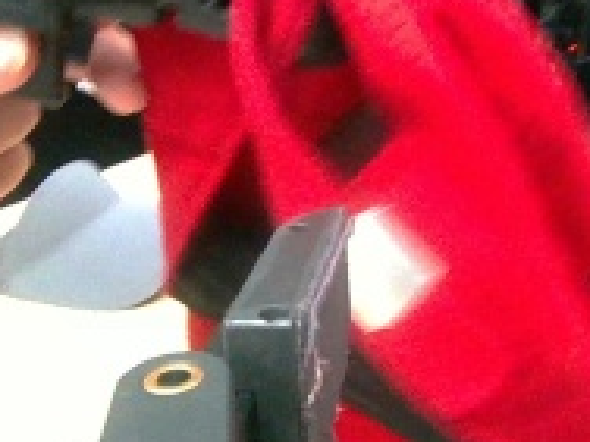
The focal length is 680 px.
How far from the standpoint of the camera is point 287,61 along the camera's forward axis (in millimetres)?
167

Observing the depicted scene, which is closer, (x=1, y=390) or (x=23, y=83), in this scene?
(x=23, y=83)

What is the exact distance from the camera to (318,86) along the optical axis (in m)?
0.18

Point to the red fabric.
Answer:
(484,252)

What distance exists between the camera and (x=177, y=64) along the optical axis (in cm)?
18.7

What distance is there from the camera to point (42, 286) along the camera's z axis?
0.56 metres

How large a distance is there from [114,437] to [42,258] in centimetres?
54.0

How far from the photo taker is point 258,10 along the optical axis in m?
0.16

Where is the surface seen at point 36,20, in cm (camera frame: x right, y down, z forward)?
(-5.3, -4.2, 15.4)

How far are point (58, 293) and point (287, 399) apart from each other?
20.44 inches

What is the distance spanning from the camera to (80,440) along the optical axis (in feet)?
1.42

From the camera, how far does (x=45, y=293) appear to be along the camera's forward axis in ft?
1.84

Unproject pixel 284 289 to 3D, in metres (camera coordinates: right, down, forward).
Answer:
(-0.001, 0.008, 0.076)

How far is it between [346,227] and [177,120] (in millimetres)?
111

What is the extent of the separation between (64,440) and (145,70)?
1.026ft

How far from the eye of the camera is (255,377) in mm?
71
